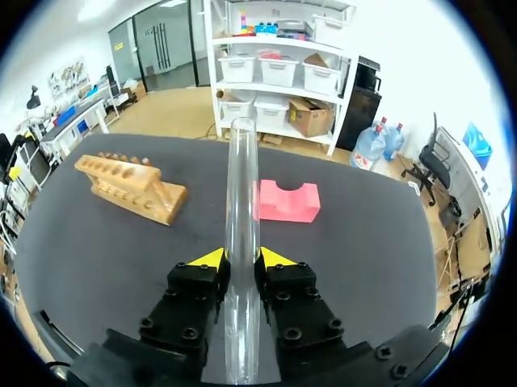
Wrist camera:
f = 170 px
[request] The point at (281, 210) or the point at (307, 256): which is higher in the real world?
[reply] It's the point at (281, 210).
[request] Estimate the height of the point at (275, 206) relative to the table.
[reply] Its height is 35 mm.
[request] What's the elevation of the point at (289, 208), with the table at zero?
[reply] It's 24 mm up.
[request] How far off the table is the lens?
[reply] The camera is at 217 mm.
